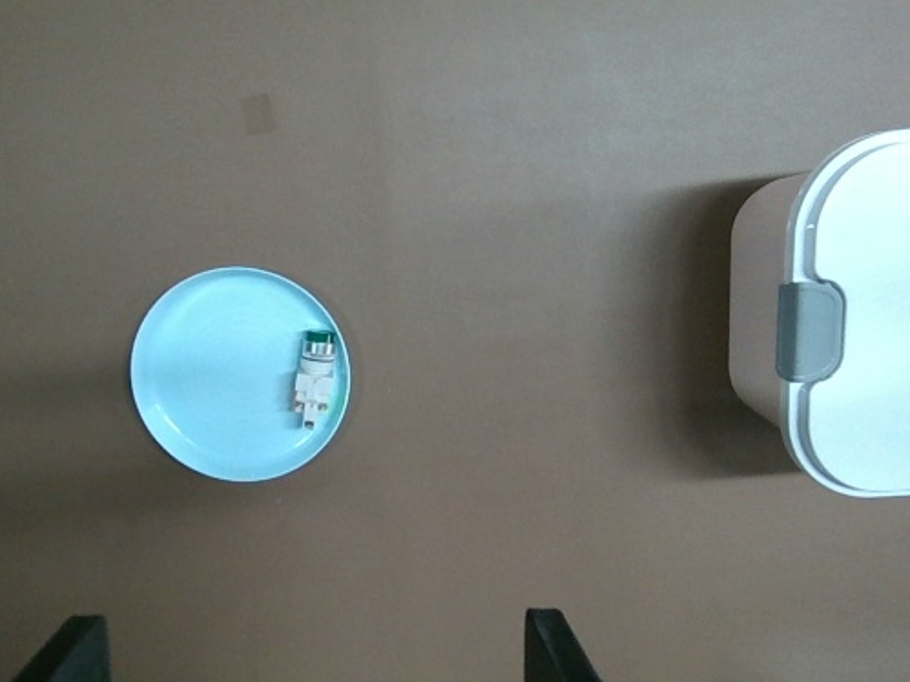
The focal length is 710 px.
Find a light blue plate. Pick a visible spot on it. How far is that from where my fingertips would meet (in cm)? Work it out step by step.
Where the fingertips would meet: pixel (320, 628), depth ≈ 16.4 cm
Light blue plate: pixel (219, 340), depth ≈ 60.2 cm
Forward = object depth - fingertip depth = 60.2 - 16.4 = 43.8 cm
Right of the fingertips ≈ -11.3 cm
Down from the fingertips ≈ -8.1 cm
Total distance = √(forward² + right² + down²) = √(43.8² + (-11.3)² + (-8.1)²) = 46.0 cm
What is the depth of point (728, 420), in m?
0.617
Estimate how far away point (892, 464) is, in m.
0.462
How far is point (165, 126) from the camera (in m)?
0.571
